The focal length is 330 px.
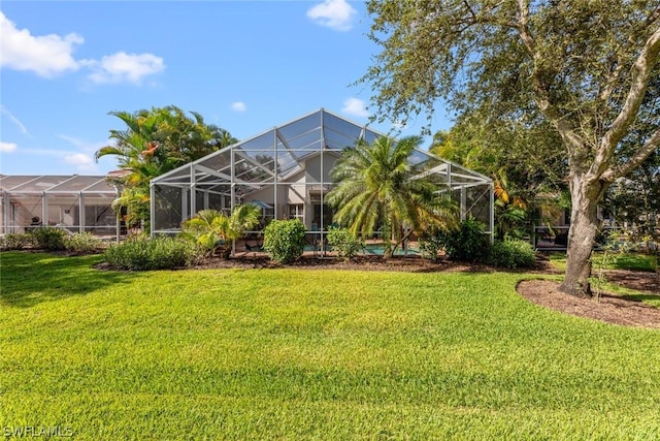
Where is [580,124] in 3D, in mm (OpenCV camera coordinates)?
(5915, -2268, 7914)

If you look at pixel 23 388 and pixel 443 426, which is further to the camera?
pixel 23 388

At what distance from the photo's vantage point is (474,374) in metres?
4.13

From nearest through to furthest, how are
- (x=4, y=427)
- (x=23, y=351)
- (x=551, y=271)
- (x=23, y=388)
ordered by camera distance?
(x=4, y=427)
(x=23, y=388)
(x=23, y=351)
(x=551, y=271)

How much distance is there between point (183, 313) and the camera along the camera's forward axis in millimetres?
6383

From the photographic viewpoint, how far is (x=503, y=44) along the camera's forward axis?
29.0 ft

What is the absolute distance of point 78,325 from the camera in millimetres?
5738

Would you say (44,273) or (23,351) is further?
(44,273)

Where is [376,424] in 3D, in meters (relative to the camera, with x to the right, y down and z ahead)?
(0.44, 1.92, 3.14)

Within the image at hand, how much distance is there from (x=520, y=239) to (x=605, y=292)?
6.02 meters

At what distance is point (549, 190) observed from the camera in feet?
47.5

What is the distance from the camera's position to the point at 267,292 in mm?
7781

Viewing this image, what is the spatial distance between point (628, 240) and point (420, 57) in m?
6.46

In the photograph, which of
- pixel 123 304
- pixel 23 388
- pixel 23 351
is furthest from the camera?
pixel 123 304

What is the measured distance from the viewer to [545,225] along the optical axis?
51.8ft

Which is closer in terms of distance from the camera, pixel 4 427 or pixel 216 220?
pixel 4 427

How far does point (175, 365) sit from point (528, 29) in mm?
9733

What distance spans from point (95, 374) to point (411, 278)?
725cm

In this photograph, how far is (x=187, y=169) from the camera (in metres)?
13.0

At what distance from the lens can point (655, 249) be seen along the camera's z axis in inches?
528

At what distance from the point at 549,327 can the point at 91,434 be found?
6561mm

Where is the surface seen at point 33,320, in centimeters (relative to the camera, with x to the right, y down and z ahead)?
(-530, 179, 598)

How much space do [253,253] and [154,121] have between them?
8.78 m
